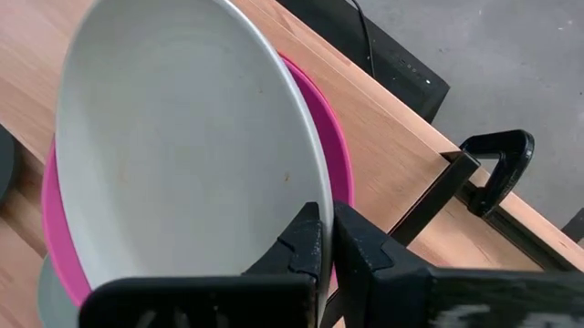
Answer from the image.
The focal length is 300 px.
point (x=95, y=117) camera depth:
0.181 meters
distance from camera to point (x=311, y=131):
0.094 meters
point (x=311, y=131) to point (x=216, y=78) dist:
0.064 meters
point (x=422, y=28) depth beyond point (x=140, y=35):
1.003 meters
d(point (x=132, y=307), point (x=140, y=35)):
0.150 meters
